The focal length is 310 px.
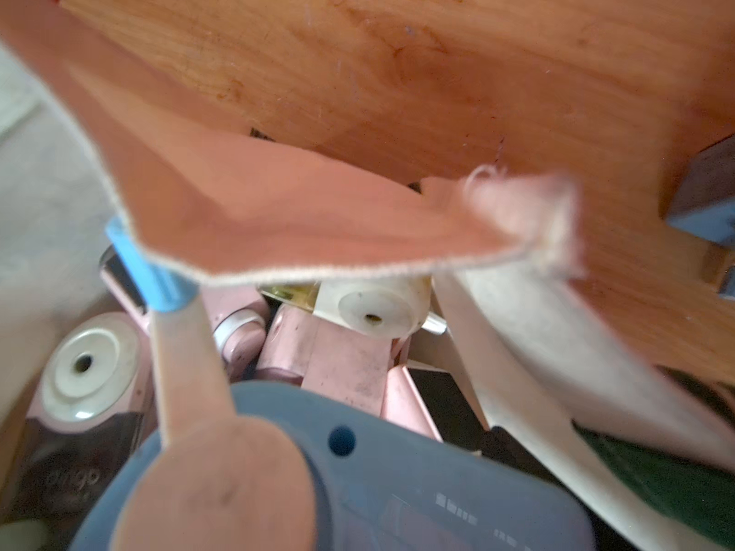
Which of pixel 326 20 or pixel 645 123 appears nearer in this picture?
pixel 645 123

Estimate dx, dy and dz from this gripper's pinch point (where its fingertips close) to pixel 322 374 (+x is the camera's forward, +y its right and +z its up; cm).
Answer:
(6.3, -1.6, 0.1)

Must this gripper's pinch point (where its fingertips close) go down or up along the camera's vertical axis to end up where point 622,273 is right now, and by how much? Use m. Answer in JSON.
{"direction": "up", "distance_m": 0.051}

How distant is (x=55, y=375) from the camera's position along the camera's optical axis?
13.5 centimetres

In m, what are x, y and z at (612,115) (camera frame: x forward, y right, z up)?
(0.251, 0.185, 0.114)

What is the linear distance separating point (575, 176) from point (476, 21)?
151mm

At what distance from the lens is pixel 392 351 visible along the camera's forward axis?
17.8cm

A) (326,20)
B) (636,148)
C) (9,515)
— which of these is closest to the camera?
(9,515)

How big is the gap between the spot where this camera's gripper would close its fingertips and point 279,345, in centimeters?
7.7

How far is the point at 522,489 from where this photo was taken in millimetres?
63

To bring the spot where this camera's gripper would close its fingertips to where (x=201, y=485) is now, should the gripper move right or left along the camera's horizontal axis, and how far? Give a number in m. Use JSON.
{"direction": "left", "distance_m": 0.018}

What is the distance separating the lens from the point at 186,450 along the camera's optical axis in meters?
0.05

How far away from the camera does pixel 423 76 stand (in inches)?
10.82

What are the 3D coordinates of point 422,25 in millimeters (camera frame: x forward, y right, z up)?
(279, 48, 210)

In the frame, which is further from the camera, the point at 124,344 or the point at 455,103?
the point at 455,103

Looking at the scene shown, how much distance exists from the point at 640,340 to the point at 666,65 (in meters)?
0.19

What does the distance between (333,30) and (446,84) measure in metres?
0.12

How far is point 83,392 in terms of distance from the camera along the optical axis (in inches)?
5.29

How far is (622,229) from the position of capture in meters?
0.24

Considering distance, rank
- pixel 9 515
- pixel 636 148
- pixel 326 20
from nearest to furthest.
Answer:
pixel 9 515 → pixel 636 148 → pixel 326 20

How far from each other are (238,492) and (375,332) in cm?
10.5

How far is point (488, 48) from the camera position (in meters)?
0.27

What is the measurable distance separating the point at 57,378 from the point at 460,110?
31.6 cm

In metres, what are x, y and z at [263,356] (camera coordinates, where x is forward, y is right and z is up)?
(0.163, -0.057, -0.041)

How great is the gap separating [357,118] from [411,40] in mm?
80

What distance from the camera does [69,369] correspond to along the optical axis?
137 mm

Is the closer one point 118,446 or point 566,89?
point 118,446
